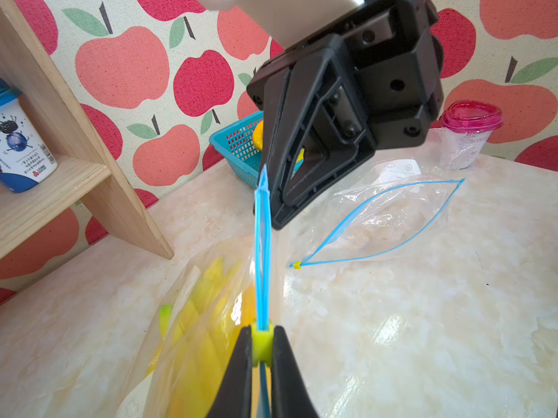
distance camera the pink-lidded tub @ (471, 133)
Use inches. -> 18.6 in.
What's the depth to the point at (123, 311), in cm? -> Maybe 38.9 cm.
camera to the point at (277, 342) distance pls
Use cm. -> The camera is 8.3 cm from the point at (277, 342).
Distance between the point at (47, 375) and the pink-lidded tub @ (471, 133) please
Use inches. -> I get 32.1 in.
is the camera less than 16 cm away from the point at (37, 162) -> No.
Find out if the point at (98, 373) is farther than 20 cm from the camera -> Yes.
